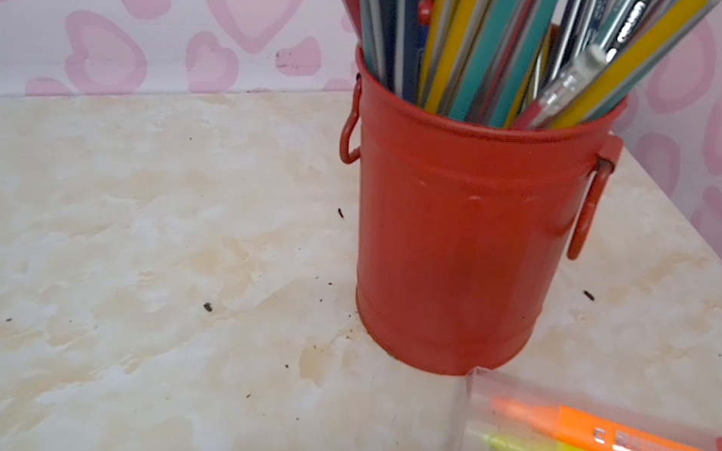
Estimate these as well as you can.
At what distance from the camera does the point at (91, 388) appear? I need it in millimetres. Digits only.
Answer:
215
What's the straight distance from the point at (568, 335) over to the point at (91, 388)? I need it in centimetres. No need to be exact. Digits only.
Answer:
22
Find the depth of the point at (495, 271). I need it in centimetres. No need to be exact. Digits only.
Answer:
19
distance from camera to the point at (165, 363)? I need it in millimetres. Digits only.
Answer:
226
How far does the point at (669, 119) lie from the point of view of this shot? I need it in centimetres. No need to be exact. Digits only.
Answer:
40
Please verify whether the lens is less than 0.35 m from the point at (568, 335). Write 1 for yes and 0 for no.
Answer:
1
